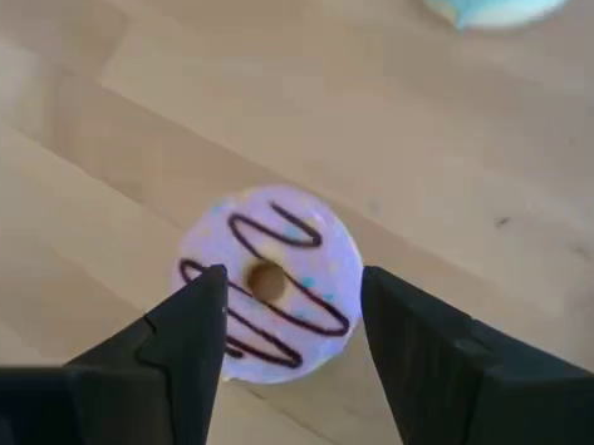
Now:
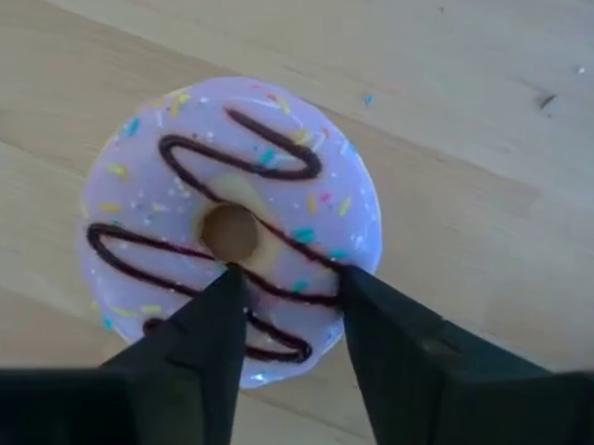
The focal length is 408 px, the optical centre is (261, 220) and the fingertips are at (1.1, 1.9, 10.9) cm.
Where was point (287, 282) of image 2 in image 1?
[292, 310]
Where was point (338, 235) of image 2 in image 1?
[329, 284]
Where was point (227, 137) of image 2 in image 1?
[269, 218]
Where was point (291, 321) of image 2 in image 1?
[291, 337]
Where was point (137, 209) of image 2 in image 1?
[210, 254]
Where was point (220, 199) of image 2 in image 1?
[261, 257]
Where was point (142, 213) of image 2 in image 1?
[213, 257]
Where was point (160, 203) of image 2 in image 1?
[224, 253]
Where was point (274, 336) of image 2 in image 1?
[278, 346]
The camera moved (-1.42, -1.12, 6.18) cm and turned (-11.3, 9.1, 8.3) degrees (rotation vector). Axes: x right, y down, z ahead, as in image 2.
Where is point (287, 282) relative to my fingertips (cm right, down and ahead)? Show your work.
Same point in image 1: (292, 310)
Lens distortion: small
Without the rotation = (292, 310) rotated by (11.3, -9.1, -8.3) degrees = (234, 228)
Shift in y = 228 - 282 = -54 px
Pixels from centre = 228 - 220 = 8 px
Depth = (focal length * move down - pixels from centre * move ahead) / shift = (408 * (-1.12) - 8 * 6.18) / (-54) = (-456.96 - 49.44) / (-54) = -506.4 / (-54) = 9.4 cm
Right of the camera = (x - centre x) * depth / focal length = (287 - 261) * 9.4 / 408 = 0.6 cm
Down from the camera = (y - centre y) * depth / focal length = (282 - 220) * 9.4 / 408 = 1.4 cm
From the fingertips = (right, down, depth) - fingertips = (0.6, 1.4, 9.4) - (1.1, 1.9, 10.9) = (-0.5, -0.5, -1.5) cm
Between the fingers? yes
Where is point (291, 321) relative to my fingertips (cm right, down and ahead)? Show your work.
Same point in image 1: (291, 337)
Lens distortion: small
Without the rotation = (291, 337) rotated by (11.3, -9.1, -8.3) degrees = (236, 253)
Shift in y = 253 - 321 = -68 px
Pixels from centre = 253 - 220 = 33 px
Depth = (focal length * move down - pixels from centre * move ahead) / shift = (408 * (-1.12) - 33 * 6.18) / (-68) = (-456.96 - 203.94) / (-68) = -660.9 / (-68) = 9.7 cm
Right of the camera = (x - centre x) * depth / focal length = (291 - 261) * 9.7 / 408 = 0.7 cm
Down from the camera = (y - centre y) * depth / focal length = (321 - 220) * 9.7 / 408 = 2.4 cm
From the fingertips = (right, down, depth) - fingertips = (0.7, 2.4, 9.7) - (1.1, 1.9, 10.9) = (-0.4, 0.5, -1.2) cm
Between the fingers? yes
